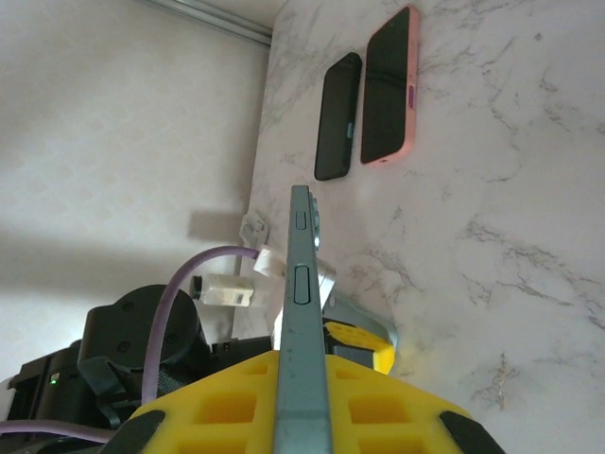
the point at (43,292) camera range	0.659 meters
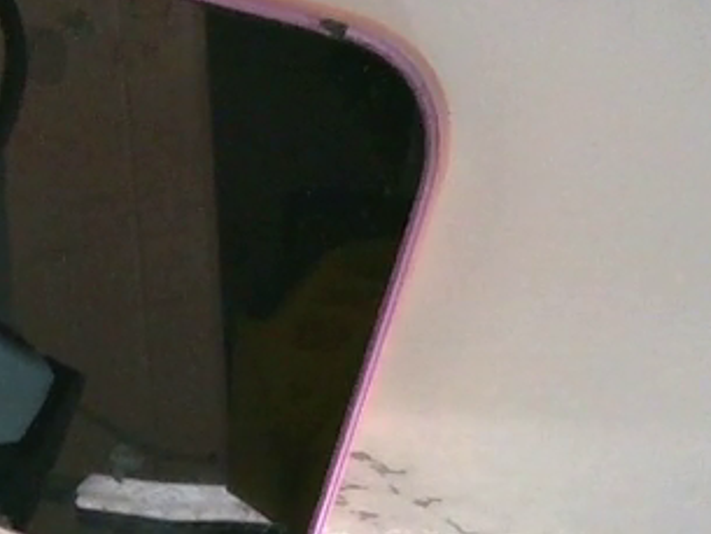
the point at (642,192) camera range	0.112 meters
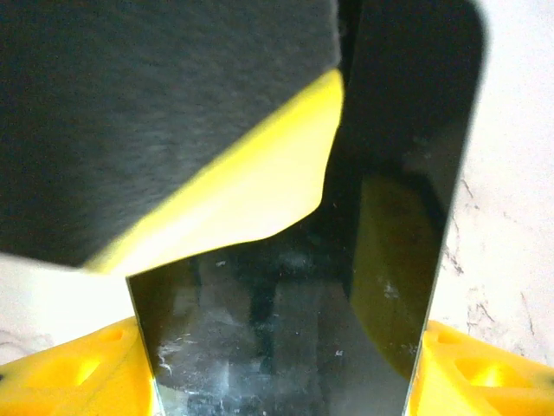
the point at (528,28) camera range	0.135 meters
